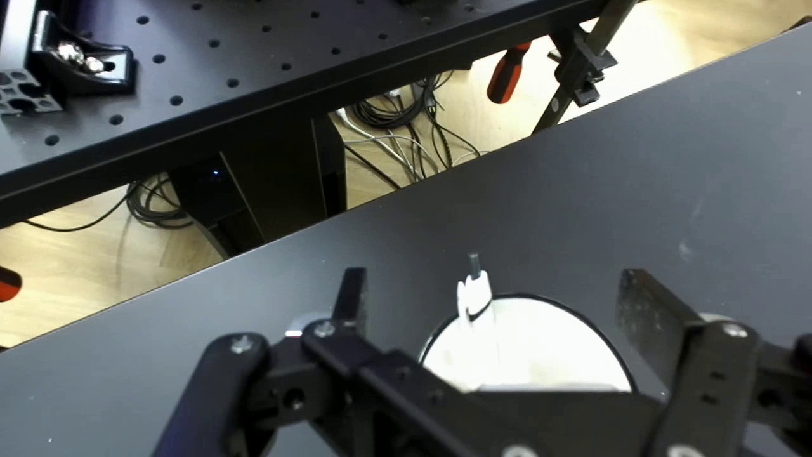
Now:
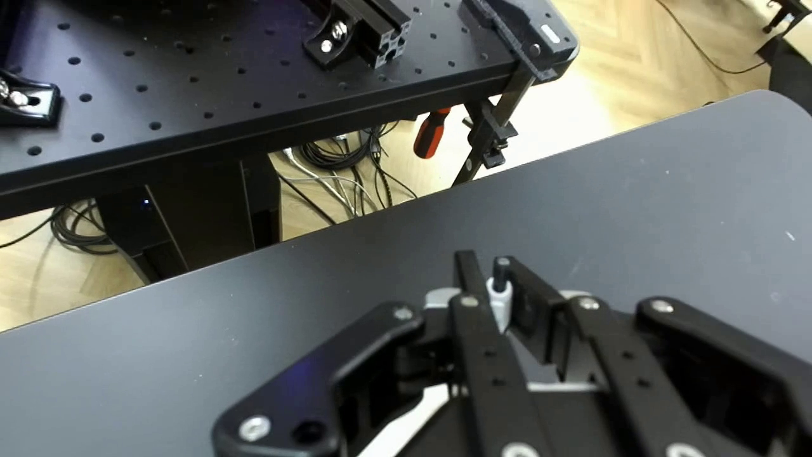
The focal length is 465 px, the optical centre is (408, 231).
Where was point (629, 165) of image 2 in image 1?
[750, 89]
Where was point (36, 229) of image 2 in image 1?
[114, 208]
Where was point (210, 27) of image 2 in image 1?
out of view
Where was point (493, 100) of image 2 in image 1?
[587, 26]
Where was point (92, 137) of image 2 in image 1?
[171, 100]
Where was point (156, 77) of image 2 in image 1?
[227, 29]
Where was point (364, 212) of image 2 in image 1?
[423, 169]
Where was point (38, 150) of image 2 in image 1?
[119, 118]
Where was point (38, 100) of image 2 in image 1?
[113, 65]
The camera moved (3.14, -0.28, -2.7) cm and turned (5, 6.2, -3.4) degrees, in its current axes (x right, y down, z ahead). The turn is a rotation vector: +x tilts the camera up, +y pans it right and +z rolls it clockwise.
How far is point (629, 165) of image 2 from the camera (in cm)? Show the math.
Match in image 1: (750, 89)
Lens distortion: small
Corrected for the turn = (750, 89) rotated by (-5, -6.2, 3.4) degrees = (678, 158)
Disparity in x = 678 - 629 = 49 px
Pixels from centre = 678 - 408 = 270 px
Depth = (focal length * move right - pixels from centre * move ahead) / disparity = (465 * 3.14 - 270 * (-2.7)) / 49 = (1460.1 - (-729)) / 49 = 2189.1 / 49 = 44.7 cm
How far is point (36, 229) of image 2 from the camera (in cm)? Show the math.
Match in image 1: (114, 208)
Lens distortion: small
Corrected for the turn = (114, 208) rotated by (-5, -6.2, 3.4) degrees = (40, 228)
Disparity in x = 40 - 36 = 4 px, too small to triangulate
Depth by eye ≈ 104.3 cm
